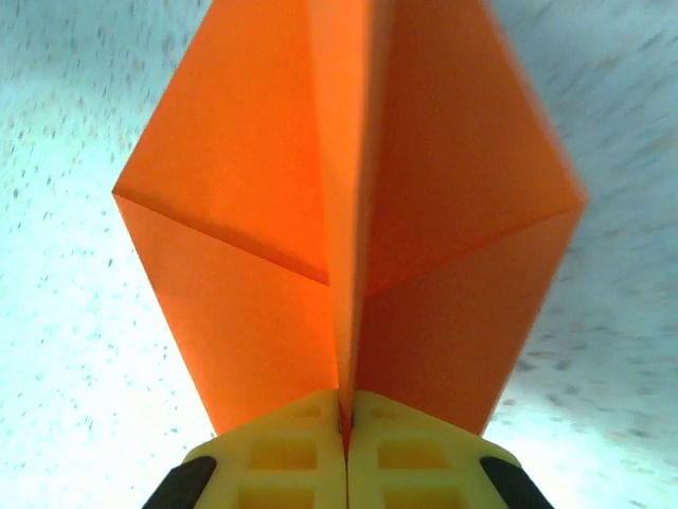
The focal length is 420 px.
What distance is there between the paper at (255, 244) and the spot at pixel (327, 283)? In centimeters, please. approx 1.8 centimeters
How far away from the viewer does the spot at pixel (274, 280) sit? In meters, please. It's 0.093 meters away.
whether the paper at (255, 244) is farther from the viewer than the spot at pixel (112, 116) no
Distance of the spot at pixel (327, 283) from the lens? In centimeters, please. Around 9.4 centimeters.
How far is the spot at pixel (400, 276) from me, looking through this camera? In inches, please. It's about 3.6 inches away.
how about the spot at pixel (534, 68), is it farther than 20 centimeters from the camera no
